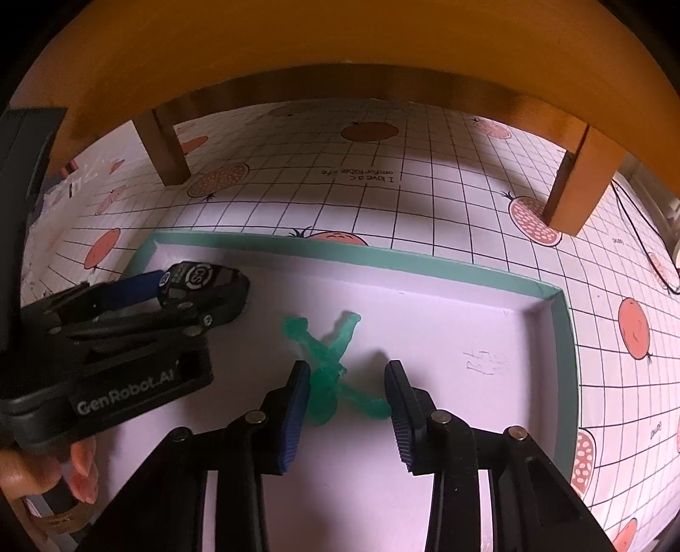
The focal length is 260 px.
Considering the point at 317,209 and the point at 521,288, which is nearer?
the point at 521,288

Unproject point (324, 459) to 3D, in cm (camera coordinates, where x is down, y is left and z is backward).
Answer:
(7.9, 0.9, -10.7)

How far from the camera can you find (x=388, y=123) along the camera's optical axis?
0.263 meters

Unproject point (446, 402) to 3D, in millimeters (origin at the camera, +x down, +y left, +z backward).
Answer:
(54, -51, -117)

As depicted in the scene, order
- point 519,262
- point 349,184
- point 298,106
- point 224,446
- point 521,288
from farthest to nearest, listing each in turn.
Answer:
point 298,106 > point 349,184 > point 519,262 > point 521,288 > point 224,446

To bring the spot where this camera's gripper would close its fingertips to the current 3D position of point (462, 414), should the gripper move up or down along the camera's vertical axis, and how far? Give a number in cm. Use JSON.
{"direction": "down", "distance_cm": 2.4}

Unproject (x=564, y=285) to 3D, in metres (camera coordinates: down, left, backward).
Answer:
(-0.006, -0.169, -0.150)

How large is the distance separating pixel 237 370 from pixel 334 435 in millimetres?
63

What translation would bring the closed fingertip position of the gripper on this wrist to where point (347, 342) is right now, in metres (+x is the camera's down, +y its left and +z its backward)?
(-0.012, -0.001, -0.005)

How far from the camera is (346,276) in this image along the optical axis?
15.1 centimetres

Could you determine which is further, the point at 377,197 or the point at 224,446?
the point at 377,197

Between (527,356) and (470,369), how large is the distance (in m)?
0.039

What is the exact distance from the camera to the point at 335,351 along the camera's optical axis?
13.1 cm

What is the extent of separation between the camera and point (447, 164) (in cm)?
21.9

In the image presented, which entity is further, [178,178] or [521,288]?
[178,178]

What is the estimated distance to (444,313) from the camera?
0.458 ft

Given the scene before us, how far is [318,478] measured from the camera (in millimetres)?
103

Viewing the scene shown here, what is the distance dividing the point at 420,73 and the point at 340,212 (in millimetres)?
116

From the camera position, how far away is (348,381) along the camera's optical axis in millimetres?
125

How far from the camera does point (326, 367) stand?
12.7 centimetres

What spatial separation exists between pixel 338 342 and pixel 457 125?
0.306m

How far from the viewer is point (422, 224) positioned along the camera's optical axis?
18.1 centimetres

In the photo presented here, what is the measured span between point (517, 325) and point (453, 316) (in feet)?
0.142

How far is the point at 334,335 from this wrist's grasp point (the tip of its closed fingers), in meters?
0.018

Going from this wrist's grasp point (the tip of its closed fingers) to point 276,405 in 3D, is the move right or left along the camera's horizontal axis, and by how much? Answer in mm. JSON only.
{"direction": "left", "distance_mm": 25}

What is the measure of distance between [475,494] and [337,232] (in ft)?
0.549

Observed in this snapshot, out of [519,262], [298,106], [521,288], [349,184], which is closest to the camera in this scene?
[521,288]
